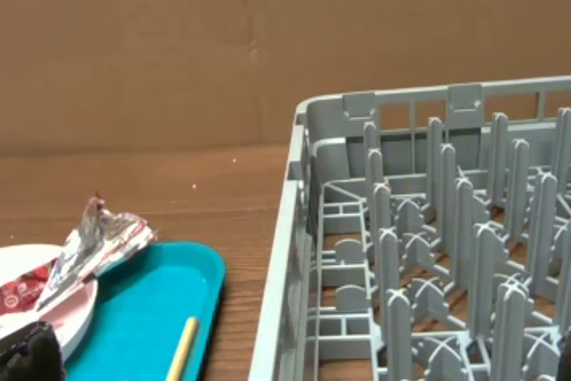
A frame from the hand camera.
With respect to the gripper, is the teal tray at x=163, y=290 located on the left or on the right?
left
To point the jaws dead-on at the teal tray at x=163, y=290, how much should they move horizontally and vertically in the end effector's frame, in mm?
left: 113 mm, down: 188 mm
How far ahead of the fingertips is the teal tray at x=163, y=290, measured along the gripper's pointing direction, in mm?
252 mm
